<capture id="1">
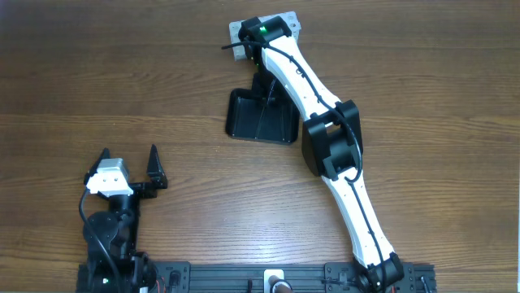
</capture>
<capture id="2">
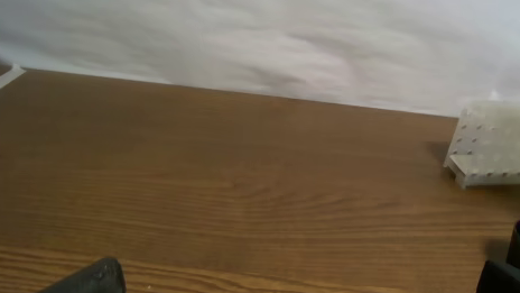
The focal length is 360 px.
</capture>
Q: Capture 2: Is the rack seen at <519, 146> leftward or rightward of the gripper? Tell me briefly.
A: The rack seen at <519, 146> lies to the gripper's right.
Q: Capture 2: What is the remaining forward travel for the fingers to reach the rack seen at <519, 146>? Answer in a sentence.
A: Ignoring sideways offset, the rack seen at <519, 146> is ahead of the fingertips along the tool axis by 0.339 m.
